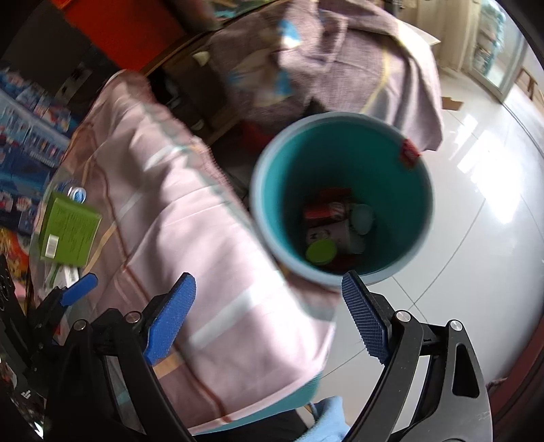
**Estimate the camera's range to the point at column 334, row 64.**
Approximately 23.5 centimetres

**Give me the direct distance from the point at column 152, row 303 to the point at column 383, row 279.**
Approximately 20.8 centimetres

**Guess how far the point at column 233, row 62 is from the lens.**
Approximately 28.8 centimetres

**Looking at this photo, is the point at column 341, row 209 or the point at column 287, row 394 farther from where the picture was taken?**
The point at column 341, row 209

